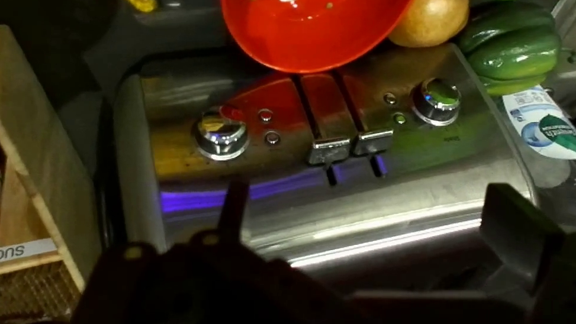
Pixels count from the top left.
Q: From where this photo was taken, how far away is the toaster at (293, 185)?
A: Approx. 27.8 cm
Q: how far is the point at (147, 38) from the toaster at (293, 185) in real life
A: Approx. 15.9 cm
Q: Quick one: depth of the point at (503, 240)?
A: Approx. 14.8 cm
Q: How far back from the lens is the point at (301, 310)?
A: Approx. 8.4 cm
Q: does the point at (565, 288) sit further than 13 cm away from the lens
(Y/N)
A: N
Q: Where along the depth axis is the point at (405, 145), counting from the camera?
A: Approx. 30.8 cm
Q: between the point at (147, 38) and the point at (271, 281) which is further from camera
A: The point at (147, 38)
Q: Quick one: depth of the point at (371, 116)?
A: Approx. 31.6 cm
